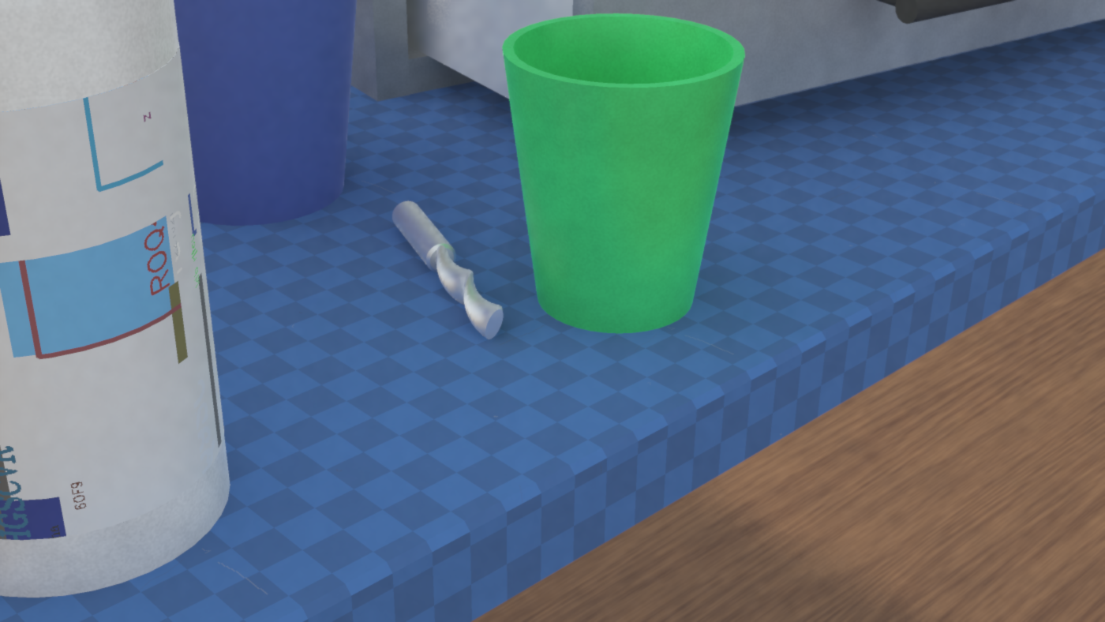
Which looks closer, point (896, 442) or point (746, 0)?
point (746, 0)

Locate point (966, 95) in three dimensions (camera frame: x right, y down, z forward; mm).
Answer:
(170, -88, 585)

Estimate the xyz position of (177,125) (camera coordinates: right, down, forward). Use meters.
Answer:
(-0.075, -0.037, 0.283)

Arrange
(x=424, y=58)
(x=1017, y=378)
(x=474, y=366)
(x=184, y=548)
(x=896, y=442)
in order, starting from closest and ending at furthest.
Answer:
1. (x=184, y=548)
2. (x=474, y=366)
3. (x=424, y=58)
4. (x=896, y=442)
5. (x=1017, y=378)

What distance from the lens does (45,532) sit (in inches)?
11.48

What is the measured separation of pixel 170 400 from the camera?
0.30 meters

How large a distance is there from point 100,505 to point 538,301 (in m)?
0.16

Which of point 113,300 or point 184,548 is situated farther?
point 184,548

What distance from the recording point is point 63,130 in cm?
25.7

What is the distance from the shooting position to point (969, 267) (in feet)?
1.48

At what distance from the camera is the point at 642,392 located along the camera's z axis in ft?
1.23

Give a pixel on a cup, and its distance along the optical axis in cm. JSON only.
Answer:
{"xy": [619, 160], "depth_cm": 37.1}

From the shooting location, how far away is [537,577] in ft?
1.14

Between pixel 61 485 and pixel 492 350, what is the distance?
5.39 inches

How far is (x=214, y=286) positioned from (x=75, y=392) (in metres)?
0.15

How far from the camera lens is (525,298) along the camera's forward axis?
0.42 m

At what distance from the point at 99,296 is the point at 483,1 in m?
0.29

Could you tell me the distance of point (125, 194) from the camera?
27.1 centimetres
